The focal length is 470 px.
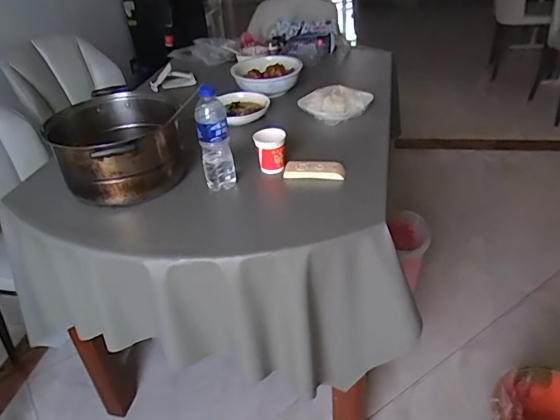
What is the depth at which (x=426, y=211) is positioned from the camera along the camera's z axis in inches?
82.72

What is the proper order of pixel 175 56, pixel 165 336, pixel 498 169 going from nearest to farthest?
pixel 165 336
pixel 175 56
pixel 498 169

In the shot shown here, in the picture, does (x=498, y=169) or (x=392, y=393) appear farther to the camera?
(x=498, y=169)

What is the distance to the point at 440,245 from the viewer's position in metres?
1.939

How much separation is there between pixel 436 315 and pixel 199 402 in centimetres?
85.7

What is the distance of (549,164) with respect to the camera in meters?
2.208

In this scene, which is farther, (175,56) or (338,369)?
(175,56)

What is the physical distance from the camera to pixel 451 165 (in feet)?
7.346

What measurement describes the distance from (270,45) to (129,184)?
91.8cm

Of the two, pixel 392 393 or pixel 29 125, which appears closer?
pixel 392 393

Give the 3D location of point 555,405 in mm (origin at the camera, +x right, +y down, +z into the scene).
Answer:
(684, 487, 1164)

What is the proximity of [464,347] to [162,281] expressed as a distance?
1039mm

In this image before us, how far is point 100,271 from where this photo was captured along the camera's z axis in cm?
89.1

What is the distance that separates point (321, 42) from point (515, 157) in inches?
48.65

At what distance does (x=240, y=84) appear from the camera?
1.409 metres

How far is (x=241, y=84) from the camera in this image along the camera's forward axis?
55.27 inches

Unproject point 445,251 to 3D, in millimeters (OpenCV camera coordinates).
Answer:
(677, 170, 1921)

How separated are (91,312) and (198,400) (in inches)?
25.08

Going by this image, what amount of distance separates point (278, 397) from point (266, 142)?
2.741 ft

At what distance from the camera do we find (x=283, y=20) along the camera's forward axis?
175.7cm

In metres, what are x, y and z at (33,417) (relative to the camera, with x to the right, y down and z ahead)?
(-0.753, 0.631, 1.427)

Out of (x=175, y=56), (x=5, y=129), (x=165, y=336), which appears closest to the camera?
(x=165, y=336)

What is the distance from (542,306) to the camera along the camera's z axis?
1.679 metres
